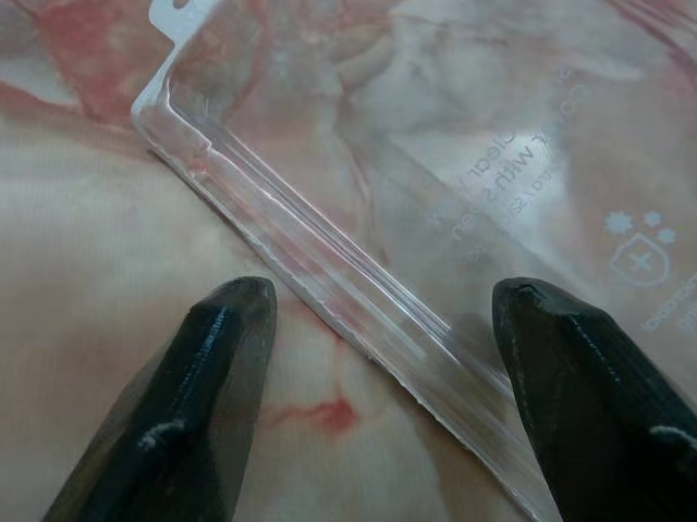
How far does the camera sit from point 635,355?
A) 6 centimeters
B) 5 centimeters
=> A
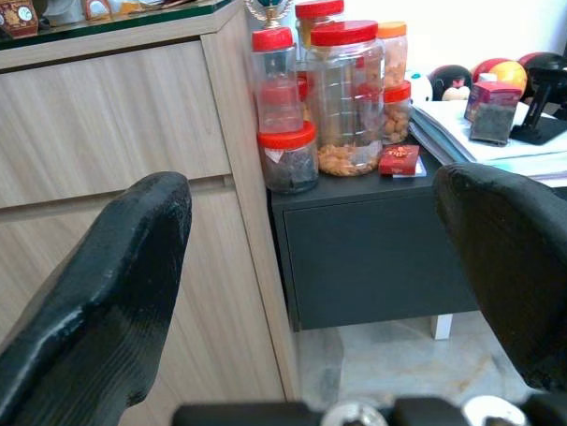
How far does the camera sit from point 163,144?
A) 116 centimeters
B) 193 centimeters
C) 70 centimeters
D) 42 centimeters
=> D
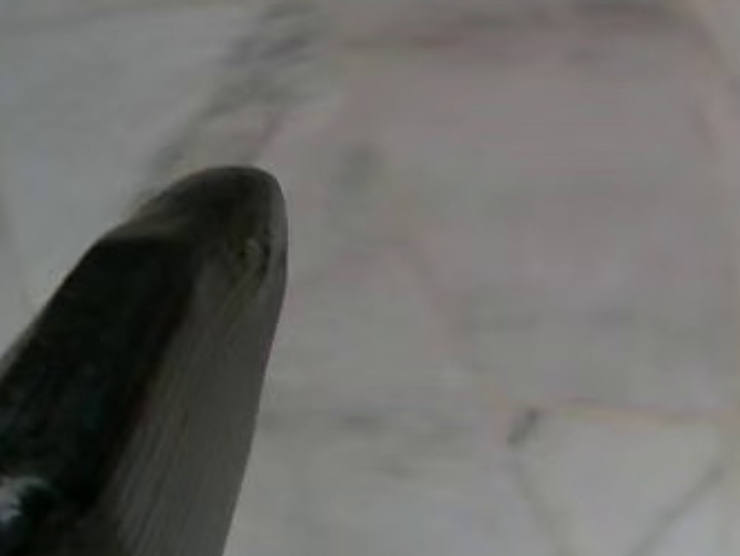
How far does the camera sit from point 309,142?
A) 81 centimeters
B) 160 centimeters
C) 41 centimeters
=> A
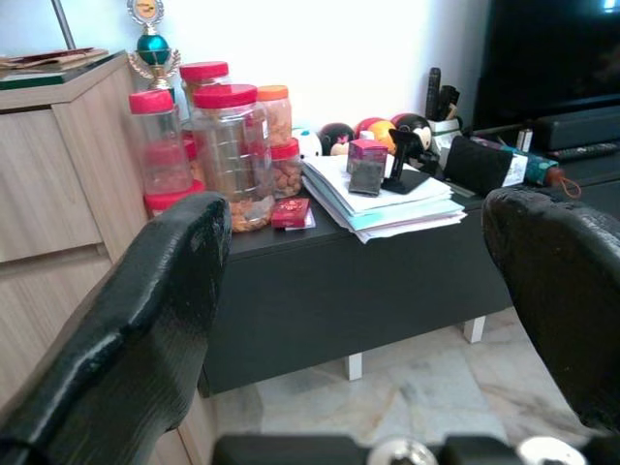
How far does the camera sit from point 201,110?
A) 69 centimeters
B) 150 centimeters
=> A
